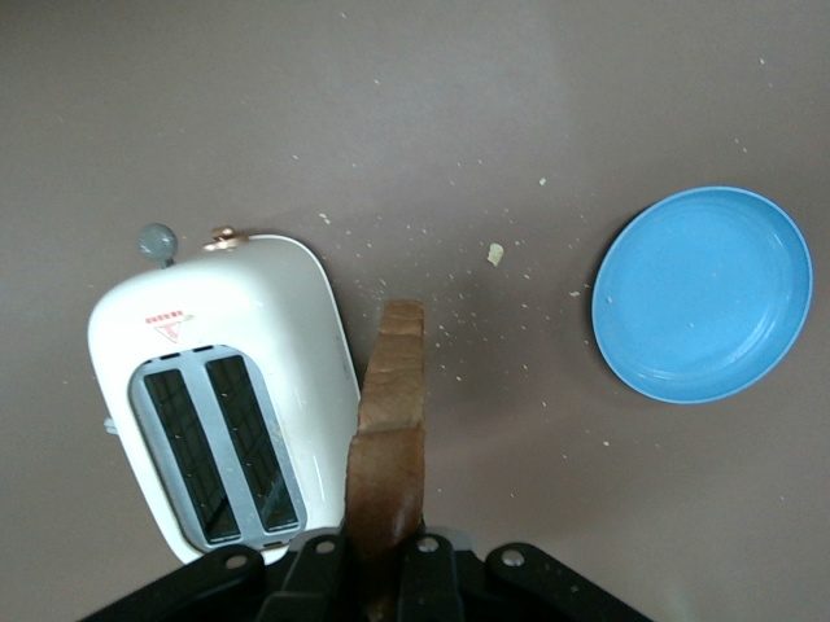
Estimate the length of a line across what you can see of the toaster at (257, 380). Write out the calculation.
Real span ≈ 18.5 cm
Edges: (113, 421), (349, 354)
Span in the image = √((349 − 113)² + (421 − 354)²) = 245 px
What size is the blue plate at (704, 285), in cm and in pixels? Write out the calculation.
Real span ≈ 19.8 cm
Edges: (619, 377), (784, 213)
Span in the image = √((784 − 619)² + (377 − 213)²) = 233 px
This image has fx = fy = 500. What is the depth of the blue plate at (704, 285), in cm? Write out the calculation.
Depth = focal length × real span / span in the image = 500 × 19.8 / 233 = 42.5 cm
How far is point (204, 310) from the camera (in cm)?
30.2
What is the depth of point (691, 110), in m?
0.430
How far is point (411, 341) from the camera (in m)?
0.186
